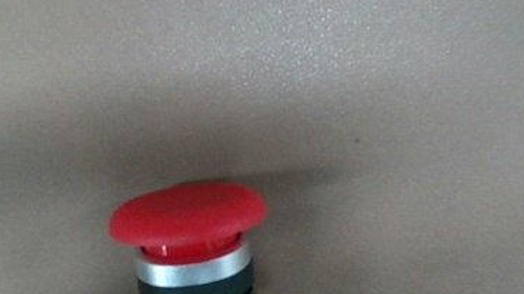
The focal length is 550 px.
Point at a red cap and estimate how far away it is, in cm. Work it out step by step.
Location: (184, 223)
Opposite edges: (119, 241), (265, 204)
Size in the image = √((265 − 119)² + (241 − 204)²) = 151 px
Real size ≈ 3.9 cm
Depth = focal length × real size / size in the image = 550 × 3.9 / 151 = 14.2 cm
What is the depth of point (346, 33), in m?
0.152
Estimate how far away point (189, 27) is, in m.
0.150
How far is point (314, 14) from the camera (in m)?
0.151
